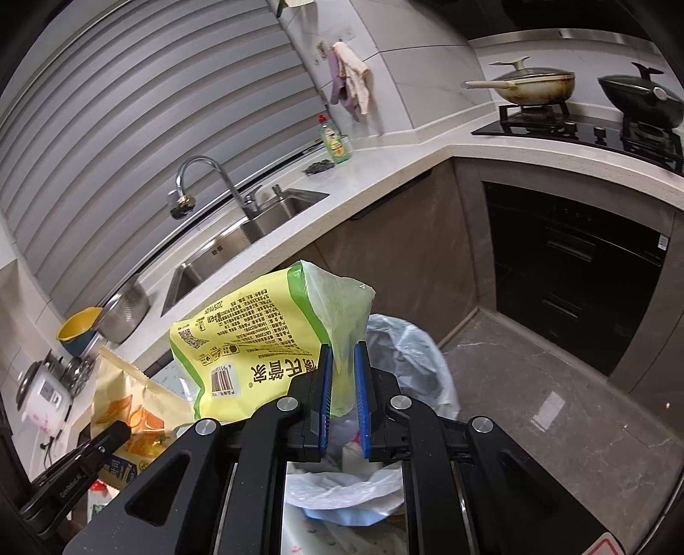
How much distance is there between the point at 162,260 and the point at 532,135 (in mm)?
1393

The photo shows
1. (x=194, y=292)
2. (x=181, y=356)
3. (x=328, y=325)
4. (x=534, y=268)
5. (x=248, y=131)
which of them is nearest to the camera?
(x=328, y=325)

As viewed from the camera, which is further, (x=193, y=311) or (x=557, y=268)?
(x=557, y=268)

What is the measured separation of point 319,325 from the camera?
12.3 cm

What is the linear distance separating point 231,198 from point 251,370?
42.06 inches

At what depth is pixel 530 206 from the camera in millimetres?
575

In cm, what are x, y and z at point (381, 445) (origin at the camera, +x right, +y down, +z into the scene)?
(1.0, 4.4, 6.5)

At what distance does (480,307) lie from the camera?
1101 millimetres

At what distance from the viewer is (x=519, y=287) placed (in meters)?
0.813

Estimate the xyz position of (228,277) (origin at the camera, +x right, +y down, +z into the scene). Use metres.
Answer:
(-0.260, -0.022, 0.559)

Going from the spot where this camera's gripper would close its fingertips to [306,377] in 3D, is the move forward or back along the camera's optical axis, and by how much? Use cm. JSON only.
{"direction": "back", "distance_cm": 3.7}

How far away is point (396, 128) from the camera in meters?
0.818

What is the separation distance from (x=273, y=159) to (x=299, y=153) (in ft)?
0.405

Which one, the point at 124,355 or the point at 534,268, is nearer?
the point at 124,355

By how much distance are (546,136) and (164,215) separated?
1.372m

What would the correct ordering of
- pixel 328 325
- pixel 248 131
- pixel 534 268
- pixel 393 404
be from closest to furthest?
1. pixel 393 404
2. pixel 328 325
3. pixel 534 268
4. pixel 248 131

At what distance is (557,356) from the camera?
0.778 meters

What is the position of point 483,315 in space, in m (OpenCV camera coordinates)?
(0.648, 0.129, 1.110)

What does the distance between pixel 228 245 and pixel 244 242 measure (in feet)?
0.216

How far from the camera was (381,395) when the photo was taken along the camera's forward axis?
0.085 m

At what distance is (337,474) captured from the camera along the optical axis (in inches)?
8.90

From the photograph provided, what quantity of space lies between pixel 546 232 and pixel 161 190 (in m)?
1.381

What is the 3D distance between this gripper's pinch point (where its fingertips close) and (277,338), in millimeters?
37

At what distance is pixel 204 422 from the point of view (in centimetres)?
6.5

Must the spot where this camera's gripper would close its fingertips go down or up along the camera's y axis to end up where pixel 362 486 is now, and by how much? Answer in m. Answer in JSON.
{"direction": "down", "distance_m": 0.144}

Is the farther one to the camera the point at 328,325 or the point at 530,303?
the point at 530,303

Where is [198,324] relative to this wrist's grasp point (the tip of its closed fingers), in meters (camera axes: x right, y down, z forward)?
(-0.092, -0.013, 0.018)
